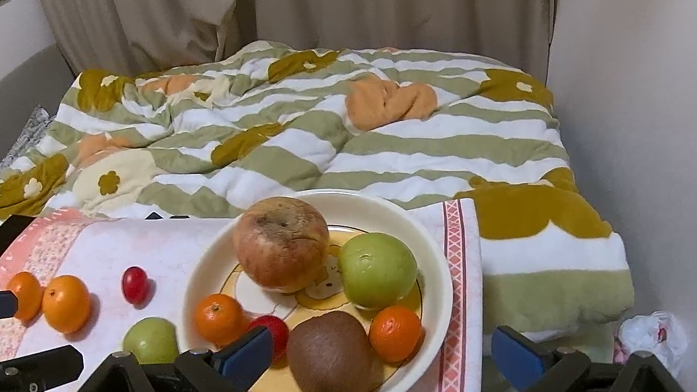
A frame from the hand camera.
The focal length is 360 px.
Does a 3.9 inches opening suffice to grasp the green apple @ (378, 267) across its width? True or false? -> True.
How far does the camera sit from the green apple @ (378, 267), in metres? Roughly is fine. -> 0.23 metres.
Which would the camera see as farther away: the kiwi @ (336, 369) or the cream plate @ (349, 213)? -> The cream plate.
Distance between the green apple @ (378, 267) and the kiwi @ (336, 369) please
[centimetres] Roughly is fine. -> 7 centimetres.
